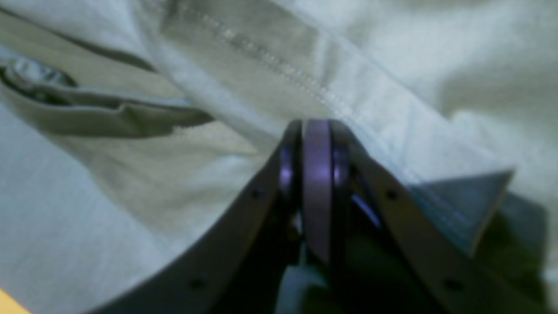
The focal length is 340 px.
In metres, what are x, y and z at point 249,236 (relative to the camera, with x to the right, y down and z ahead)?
(-0.006, 0.016, 0.071)

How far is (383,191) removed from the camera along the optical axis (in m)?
0.083

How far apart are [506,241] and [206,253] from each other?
93mm

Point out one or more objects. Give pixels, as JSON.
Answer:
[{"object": "T-shirt", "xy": [513, 58]}]

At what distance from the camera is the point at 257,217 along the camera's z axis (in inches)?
3.01

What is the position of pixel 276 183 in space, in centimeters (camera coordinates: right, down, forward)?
(0.0, 0.7, 8.8)

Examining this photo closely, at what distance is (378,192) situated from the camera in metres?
0.083

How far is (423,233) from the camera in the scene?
68 millimetres

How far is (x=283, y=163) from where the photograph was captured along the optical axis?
0.305ft

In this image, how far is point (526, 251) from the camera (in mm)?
99

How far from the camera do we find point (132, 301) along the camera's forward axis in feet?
0.185

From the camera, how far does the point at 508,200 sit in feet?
0.328
